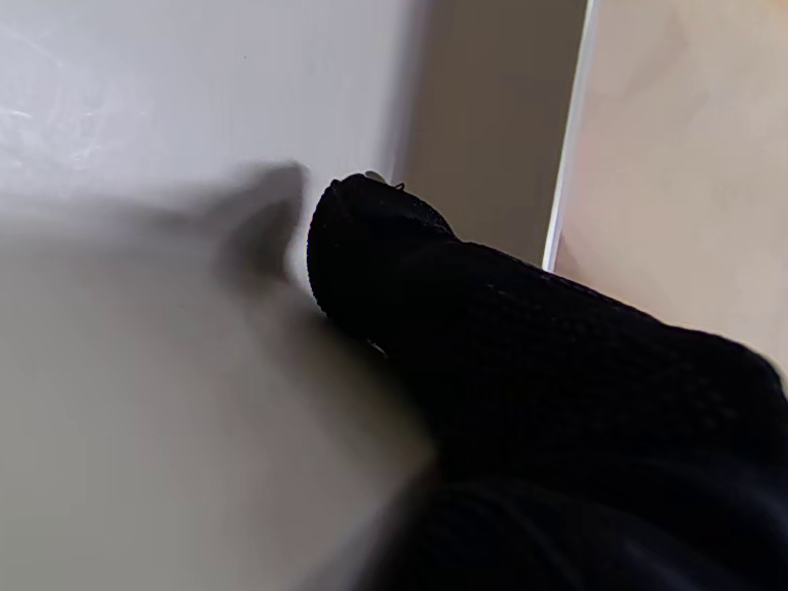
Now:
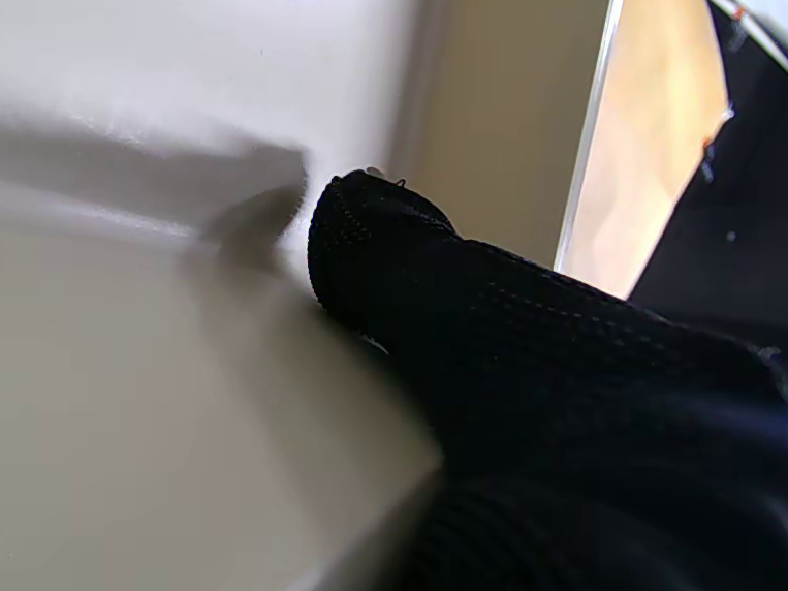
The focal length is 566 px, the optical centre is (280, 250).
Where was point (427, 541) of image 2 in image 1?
on the gripper
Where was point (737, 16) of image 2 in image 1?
out of view
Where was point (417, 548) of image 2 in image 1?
on the gripper
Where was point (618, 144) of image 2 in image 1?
out of view
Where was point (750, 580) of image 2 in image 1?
on the gripper
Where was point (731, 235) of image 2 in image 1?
out of view
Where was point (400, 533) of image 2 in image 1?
on the gripper
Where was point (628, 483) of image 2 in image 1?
on the gripper
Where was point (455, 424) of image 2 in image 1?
on the gripper
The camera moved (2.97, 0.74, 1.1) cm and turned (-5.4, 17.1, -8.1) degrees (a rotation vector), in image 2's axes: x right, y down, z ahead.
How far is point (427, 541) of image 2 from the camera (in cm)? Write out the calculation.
Same point in image 1: it moves with the camera, so can't triangulate
Depth by eye ≈ 5.5 cm
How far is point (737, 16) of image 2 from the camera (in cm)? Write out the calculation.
Same point in image 1: out of view, so can't triangulate
Depth by eye ≈ 122.2 cm
